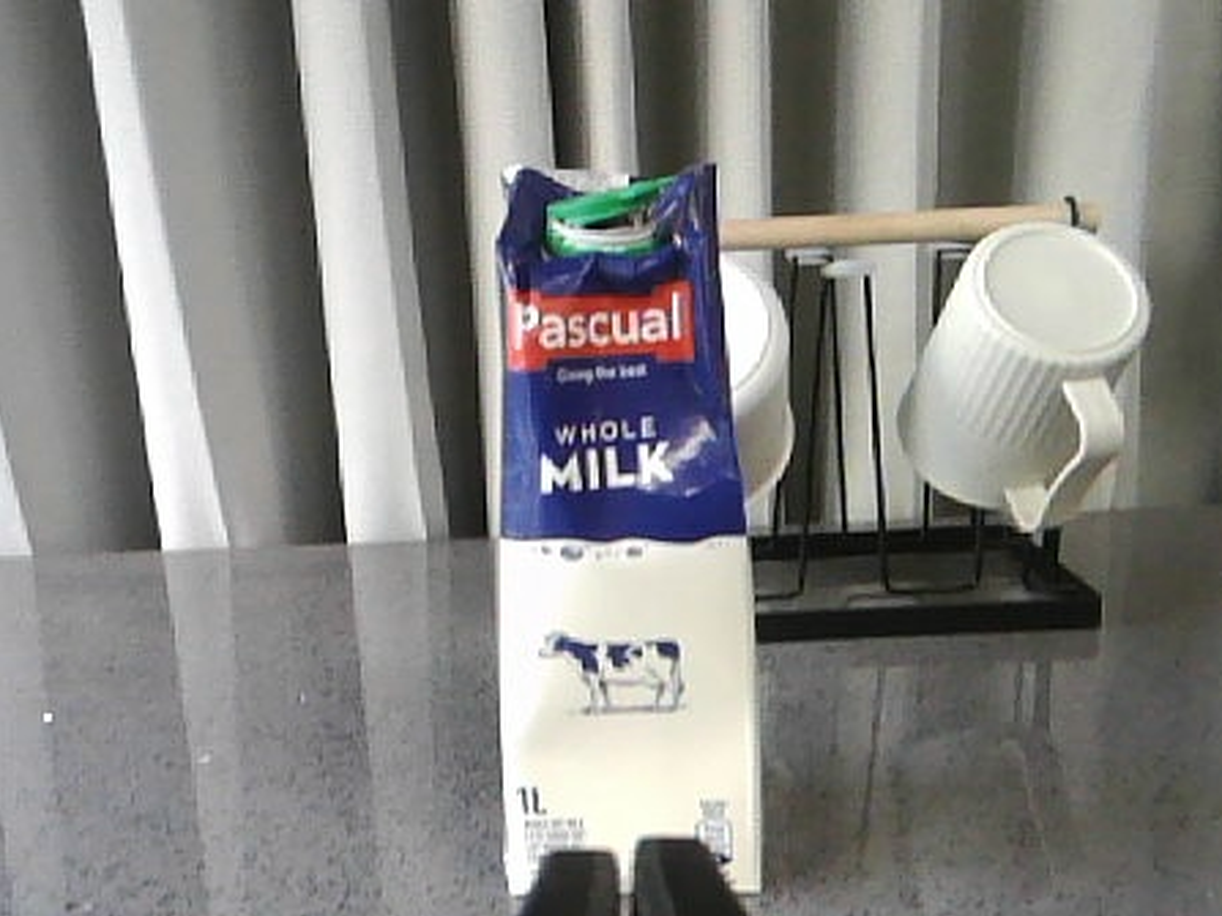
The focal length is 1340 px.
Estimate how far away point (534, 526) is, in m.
0.353
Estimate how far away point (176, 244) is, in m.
0.720
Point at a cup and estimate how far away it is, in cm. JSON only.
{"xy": [1012, 422], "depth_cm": 55.0}
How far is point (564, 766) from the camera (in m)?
0.369
